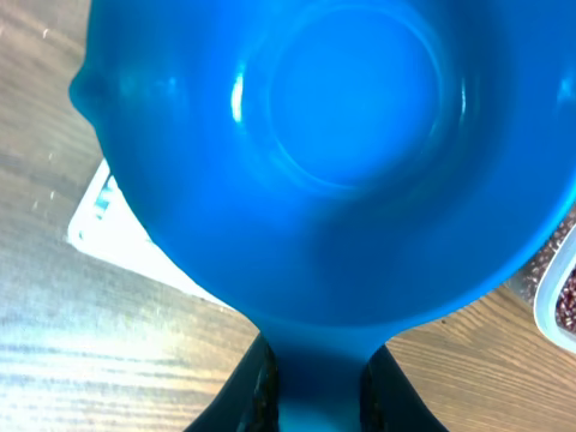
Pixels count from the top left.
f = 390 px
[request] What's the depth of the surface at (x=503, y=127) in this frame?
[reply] 8.5 centimetres.
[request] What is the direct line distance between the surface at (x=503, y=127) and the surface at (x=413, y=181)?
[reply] 2.5 centimetres.
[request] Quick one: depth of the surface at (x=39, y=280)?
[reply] 25.3 centimetres.
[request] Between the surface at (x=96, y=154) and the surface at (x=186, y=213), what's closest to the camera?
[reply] The surface at (x=186, y=213).
